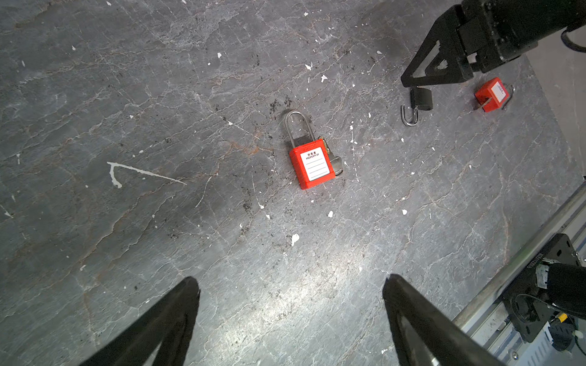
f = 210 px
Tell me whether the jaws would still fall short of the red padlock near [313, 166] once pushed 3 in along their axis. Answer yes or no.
yes

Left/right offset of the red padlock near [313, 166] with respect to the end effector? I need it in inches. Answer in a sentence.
The arm's lateral step to align the jaws with the red padlock near [313, 166] is 1.0 in to the right.

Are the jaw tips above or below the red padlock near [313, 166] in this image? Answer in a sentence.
In the image, the jaw tips are below the red padlock near [313, 166].

